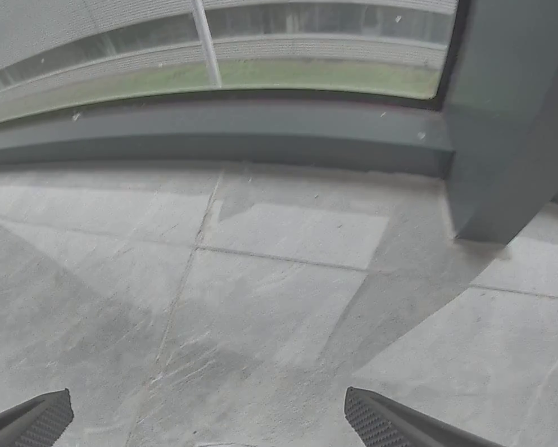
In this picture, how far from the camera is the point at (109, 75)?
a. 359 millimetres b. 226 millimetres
a
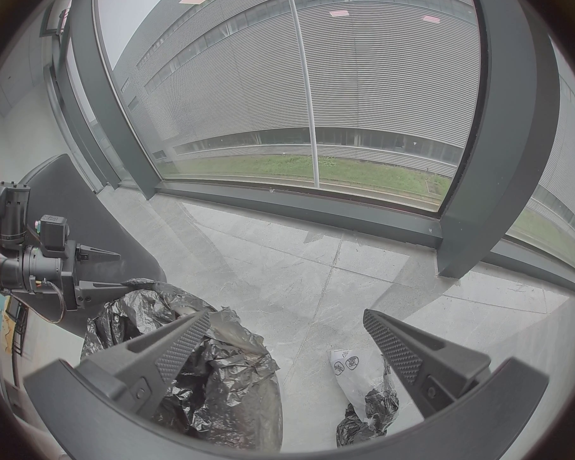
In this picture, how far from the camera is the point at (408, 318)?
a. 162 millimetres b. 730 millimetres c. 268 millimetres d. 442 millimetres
c
